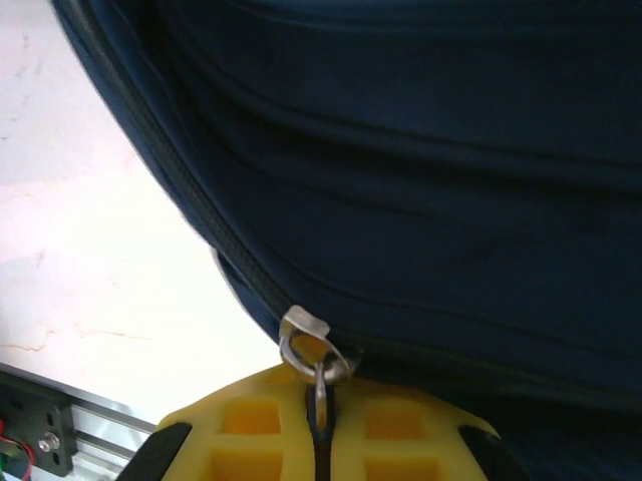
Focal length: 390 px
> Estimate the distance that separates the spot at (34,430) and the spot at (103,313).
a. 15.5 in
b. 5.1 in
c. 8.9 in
b
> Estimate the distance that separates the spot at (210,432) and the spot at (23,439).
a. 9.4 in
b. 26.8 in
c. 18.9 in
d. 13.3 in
d
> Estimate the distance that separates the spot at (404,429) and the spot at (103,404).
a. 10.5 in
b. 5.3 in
a
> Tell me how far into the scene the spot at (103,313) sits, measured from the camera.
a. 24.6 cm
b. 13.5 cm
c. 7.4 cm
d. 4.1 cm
a
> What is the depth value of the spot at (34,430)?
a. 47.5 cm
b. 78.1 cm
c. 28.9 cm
c
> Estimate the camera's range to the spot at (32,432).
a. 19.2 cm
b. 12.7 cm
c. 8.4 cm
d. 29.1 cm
d
